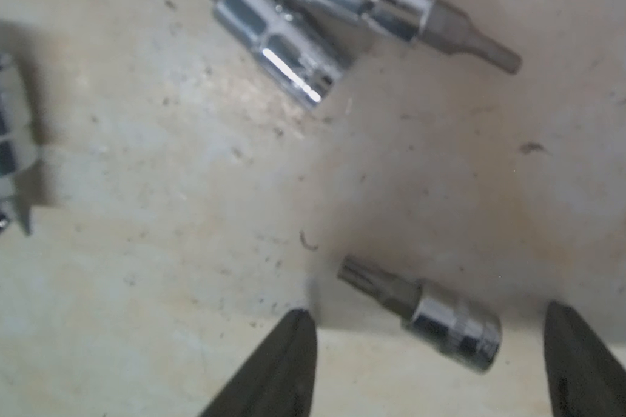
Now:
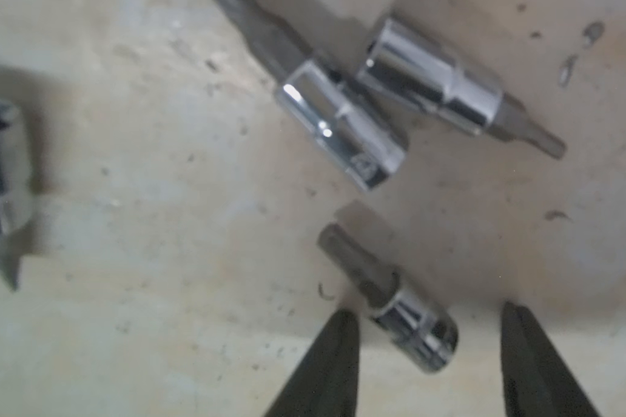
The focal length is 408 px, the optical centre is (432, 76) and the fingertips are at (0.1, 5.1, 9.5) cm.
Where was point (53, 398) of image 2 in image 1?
[82, 354]
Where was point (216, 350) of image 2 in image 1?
[215, 305]
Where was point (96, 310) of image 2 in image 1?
[105, 261]
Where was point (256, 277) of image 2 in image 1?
[241, 226]
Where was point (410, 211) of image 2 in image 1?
[377, 148]
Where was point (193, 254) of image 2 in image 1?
[180, 203]
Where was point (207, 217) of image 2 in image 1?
[188, 163]
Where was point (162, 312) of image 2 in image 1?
[162, 264]
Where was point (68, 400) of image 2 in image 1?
[94, 356]
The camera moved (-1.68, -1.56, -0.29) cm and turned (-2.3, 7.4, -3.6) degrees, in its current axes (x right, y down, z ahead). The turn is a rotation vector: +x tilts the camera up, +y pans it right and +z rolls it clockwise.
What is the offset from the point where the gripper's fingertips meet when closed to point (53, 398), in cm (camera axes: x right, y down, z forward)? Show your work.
In image 1: (82, 354)
Lens distortion: small
With the camera's turn undone = (82, 354) rotated by (2.3, -7.4, 3.6) degrees = (-29, 340)
Shift in x = -29 - 53 = -82 px
Pixels from centre = -29 - 432 = -461 px
Depth = (focal length * move right - pixels from centre * move ahead) / shift = (408 * (-1.68) - (-461) * (-0.29)) / (-82) = (-685.44 - 133.69) / (-82) = -819.13 / (-82) = 10.0 cm
Right of the camera ~ -9.3 cm
Down from the camera ~ 7.4 cm
From the fingertips = (right, down, depth) - fingertips = (-9.3, 7.4, 10.0) - (0.1, 5.1, 9.5) = (-9.4, 2.3, 0.5) cm
Would closing now pinch that exact spot? no
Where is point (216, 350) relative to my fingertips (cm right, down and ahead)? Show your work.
In image 1: (215, 305)
Lens distortion: small
With the camera's turn undone = (215, 305) rotated by (2.3, -7.4, 3.6) degrees = (133, 286)
Shift in x = 133 - 216 = -83 px
Pixels from centre = 133 - 432 = -299 px
Depth = (focal length * move right - pixels from centre * move ahead) / shift = (408 * (-1.68) - (-299) * (-0.29)) / (-83) = (-685.44 - 86.71) / (-83) = -772.15 / (-83) = 9.3 cm
Right of the camera ~ -4.9 cm
Down from the camera ~ 5.8 cm
From the fingertips = (right, down, depth) - fingertips = (-4.9, 5.8, 9.3) - (0.1, 5.1, 9.5) = (-5.0, 0.7, -0.2) cm
Would closing now pinch that exact spot? maybe
